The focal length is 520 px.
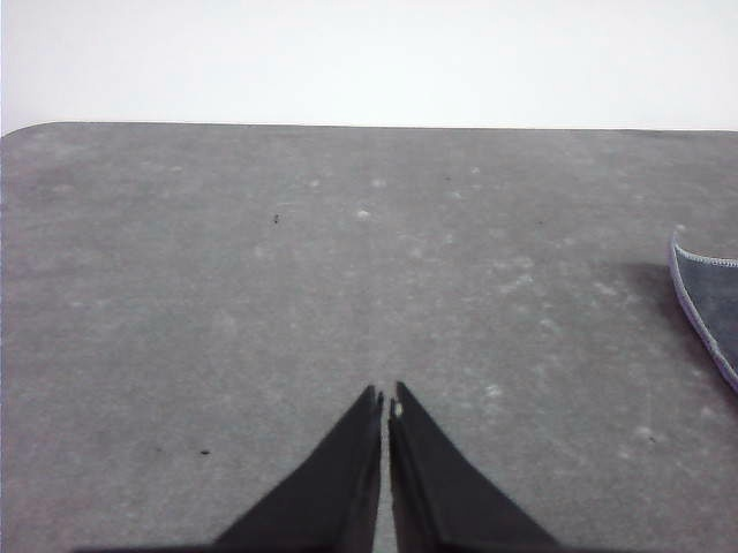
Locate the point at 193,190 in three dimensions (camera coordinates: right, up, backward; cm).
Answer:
(-18.6, 8.3, -51.3)

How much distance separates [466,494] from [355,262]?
333 millimetres

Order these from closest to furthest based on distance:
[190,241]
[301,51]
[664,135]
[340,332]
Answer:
[340,332]
[190,241]
[301,51]
[664,135]

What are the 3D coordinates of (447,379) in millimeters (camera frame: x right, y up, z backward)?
(37, -59, -299)

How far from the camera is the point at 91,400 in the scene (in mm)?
278

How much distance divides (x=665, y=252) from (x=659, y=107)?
14.85 inches

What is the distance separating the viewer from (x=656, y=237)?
456 mm

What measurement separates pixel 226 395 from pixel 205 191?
0.284 m

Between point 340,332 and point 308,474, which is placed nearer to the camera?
point 308,474

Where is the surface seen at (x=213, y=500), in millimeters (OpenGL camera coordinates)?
(-74, -98, -230)

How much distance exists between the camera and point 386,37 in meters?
0.650

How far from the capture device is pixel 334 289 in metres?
0.374

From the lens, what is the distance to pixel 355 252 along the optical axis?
0.419m

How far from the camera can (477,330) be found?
0.340m

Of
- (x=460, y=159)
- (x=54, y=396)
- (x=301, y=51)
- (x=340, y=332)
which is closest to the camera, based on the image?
(x=54, y=396)

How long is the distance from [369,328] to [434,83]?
456mm

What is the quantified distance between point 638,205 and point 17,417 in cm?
52.0

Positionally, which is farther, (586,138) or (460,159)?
(586,138)

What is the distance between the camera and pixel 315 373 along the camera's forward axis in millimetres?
300

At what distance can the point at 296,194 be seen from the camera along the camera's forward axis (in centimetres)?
51.3

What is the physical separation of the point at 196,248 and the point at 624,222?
375 mm

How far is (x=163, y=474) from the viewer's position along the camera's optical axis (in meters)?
0.241

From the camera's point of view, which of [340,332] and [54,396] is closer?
[54,396]
